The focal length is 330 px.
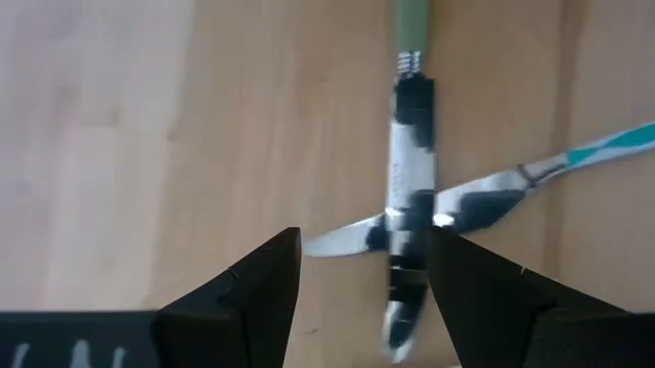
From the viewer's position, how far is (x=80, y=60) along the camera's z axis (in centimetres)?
23.1

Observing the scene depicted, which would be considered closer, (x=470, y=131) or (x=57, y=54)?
(x=470, y=131)

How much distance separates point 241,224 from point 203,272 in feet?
0.11

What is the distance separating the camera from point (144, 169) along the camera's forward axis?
196 millimetres

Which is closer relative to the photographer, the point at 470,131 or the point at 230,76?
the point at 470,131

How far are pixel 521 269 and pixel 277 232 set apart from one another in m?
0.11

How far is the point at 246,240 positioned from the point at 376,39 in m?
0.12

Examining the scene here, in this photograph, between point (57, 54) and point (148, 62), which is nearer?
point (148, 62)

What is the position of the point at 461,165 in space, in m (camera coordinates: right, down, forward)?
(0.053, -0.009, 0.134)

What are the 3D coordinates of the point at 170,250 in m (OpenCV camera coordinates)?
(-0.088, 0.035, 0.182)

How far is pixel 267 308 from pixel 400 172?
8.7 cm

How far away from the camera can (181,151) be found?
18.8 cm

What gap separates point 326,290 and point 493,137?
0.312ft

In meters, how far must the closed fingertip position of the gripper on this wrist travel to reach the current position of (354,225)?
0.04

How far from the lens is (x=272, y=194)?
164mm

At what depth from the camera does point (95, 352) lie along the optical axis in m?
0.04

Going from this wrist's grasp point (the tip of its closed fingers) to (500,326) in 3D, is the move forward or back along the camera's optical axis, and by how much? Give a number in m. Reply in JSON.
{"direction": "back", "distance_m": 0.044}

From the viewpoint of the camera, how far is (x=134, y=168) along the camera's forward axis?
0.20 m

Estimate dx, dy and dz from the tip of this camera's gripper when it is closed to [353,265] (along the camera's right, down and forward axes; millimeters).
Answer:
(0, 15, 35)

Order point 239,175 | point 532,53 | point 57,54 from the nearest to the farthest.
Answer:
point 532,53, point 239,175, point 57,54

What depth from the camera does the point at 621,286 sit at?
0.11 m

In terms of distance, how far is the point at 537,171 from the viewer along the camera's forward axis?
12.4cm

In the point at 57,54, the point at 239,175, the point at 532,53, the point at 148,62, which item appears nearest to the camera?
the point at 532,53

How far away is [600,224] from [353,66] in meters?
0.12

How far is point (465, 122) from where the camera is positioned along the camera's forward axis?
0.14 metres

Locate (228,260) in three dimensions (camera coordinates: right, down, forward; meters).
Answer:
(-0.052, 0.037, 0.168)

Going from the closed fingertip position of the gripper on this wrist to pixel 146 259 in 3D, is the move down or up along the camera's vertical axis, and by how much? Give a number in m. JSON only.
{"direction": "down", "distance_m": 0.022}
